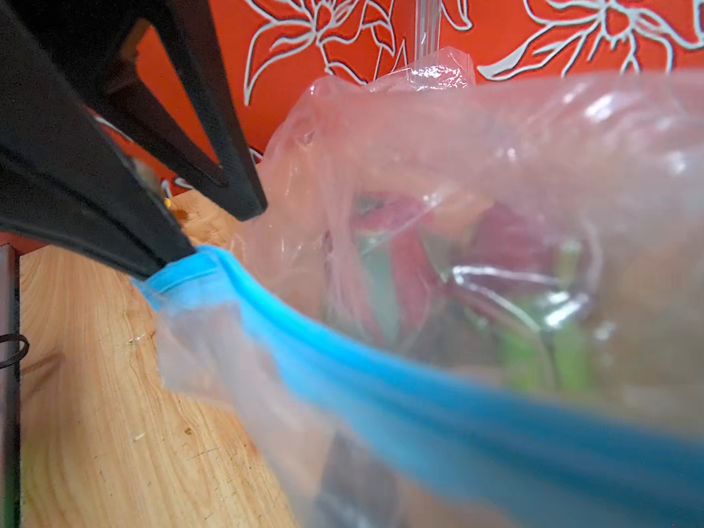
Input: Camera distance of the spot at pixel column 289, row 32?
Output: 500 millimetres
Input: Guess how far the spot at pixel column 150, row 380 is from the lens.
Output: 249 millimetres
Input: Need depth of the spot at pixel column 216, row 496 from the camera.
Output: 192 millimetres
